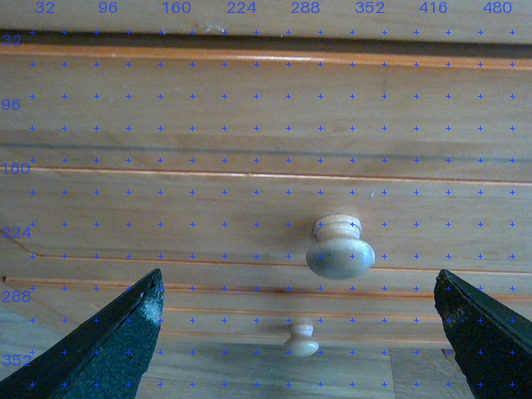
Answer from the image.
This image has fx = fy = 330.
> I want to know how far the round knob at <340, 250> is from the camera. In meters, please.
about 0.112 m
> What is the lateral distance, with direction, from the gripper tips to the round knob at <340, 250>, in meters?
right: 0.017 m
